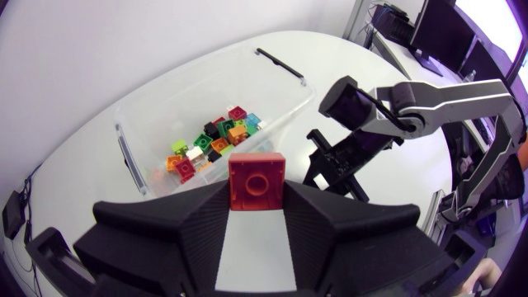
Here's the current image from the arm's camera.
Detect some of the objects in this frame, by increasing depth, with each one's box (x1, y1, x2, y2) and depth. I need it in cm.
- clear plastic bin: [116, 45, 314, 198]; 31.6 cm
- orange toy brick: [166, 155, 182, 173]; 35.6 cm
- orange toy brick: [228, 125, 247, 145]; 35.8 cm
- green toy brick: [171, 139, 188, 156]; 36.0 cm
- orange toy brick: [211, 138, 229, 153]; 38.1 cm
- green toy brick: [217, 120, 235, 138]; 38.5 cm
- green toy brick: [193, 134, 213, 153]; 38.9 cm
- blue toy brick: [246, 113, 261, 126]; 40.7 cm

